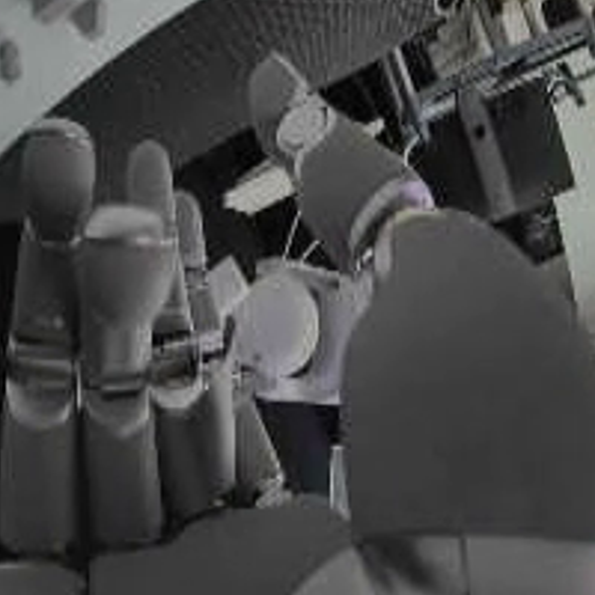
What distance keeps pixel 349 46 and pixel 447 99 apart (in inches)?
30.27

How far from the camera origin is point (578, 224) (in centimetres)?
288.1

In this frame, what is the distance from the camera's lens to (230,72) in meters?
0.424

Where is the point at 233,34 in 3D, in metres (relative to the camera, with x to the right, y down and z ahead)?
(-0.061, -0.202, 0.344)

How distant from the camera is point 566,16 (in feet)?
3.479

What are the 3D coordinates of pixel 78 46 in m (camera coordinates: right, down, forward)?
(-0.153, -0.138, 0.229)

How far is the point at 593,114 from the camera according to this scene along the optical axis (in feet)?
8.104

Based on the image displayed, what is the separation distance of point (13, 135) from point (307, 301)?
29.3 cm

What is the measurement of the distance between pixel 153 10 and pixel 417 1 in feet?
1.188

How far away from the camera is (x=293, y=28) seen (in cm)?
38.7

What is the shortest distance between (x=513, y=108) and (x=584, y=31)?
1.035ft

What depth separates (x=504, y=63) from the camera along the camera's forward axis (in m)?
1.033

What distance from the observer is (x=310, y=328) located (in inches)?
14.47

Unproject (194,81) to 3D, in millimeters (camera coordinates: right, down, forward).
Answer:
(-113, -190, 402)

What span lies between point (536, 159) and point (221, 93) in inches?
42.43

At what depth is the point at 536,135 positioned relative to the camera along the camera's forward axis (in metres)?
1.098

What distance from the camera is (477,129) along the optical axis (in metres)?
1.129
